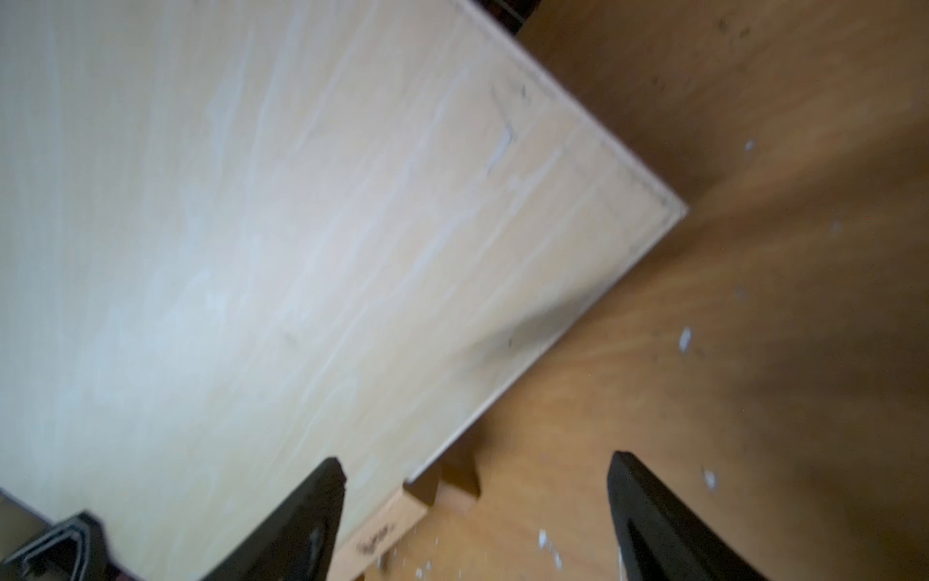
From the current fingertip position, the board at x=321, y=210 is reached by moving 6.2 cm to the left, 5.6 cm up and 6.4 cm forward.
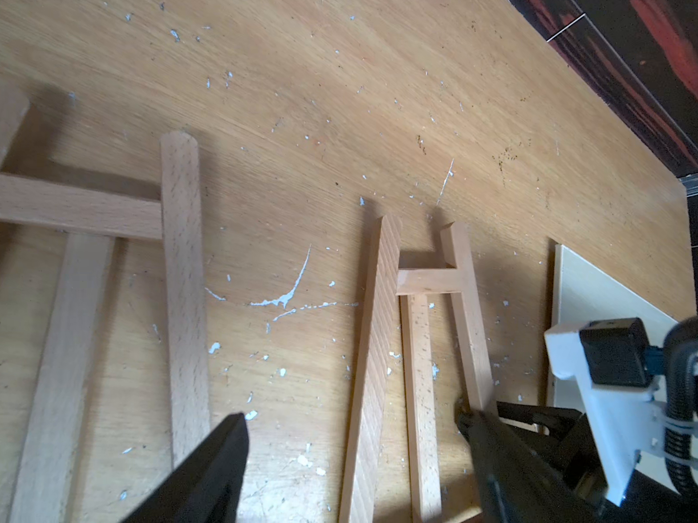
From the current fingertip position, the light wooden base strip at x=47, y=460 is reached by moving 14.1 cm to the left, 5.1 cm down and 2.1 cm forward.
